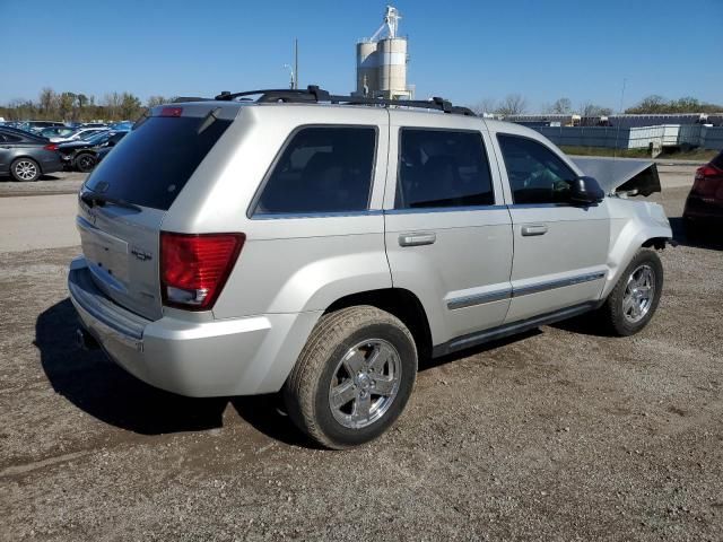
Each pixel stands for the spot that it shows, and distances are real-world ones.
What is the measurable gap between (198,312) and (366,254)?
911 millimetres

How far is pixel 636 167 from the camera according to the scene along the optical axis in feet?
19.2

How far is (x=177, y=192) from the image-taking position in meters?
2.80

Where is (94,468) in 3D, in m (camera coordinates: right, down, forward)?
(-1.37, 1.01, 3.07)

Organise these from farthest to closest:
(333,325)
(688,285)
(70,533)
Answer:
(688,285), (333,325), (70,533)

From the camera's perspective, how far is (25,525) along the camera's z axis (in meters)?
2.62

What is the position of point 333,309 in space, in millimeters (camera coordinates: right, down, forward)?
(-149, 210, 3217)

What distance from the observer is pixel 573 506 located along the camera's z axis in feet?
9.31

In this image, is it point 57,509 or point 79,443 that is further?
point 79,443

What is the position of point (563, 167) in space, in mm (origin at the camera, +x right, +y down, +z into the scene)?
(1493, -765, 4422)

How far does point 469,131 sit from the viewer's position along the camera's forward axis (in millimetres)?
3830

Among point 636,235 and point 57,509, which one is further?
point 636,235

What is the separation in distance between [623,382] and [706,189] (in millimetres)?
5743

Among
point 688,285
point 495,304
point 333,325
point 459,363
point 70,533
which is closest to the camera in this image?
point 70,533

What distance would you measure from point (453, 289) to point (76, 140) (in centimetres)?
2268

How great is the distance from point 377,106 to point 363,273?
3.47 ft

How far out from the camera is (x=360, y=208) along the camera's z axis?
3.17 metres

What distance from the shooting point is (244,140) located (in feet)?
9.31

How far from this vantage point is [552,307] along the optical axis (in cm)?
435

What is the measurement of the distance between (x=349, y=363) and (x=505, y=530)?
111 cm

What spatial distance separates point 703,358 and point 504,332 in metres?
1.86

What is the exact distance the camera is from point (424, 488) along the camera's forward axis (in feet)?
9.71

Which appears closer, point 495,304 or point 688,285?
point 495,304
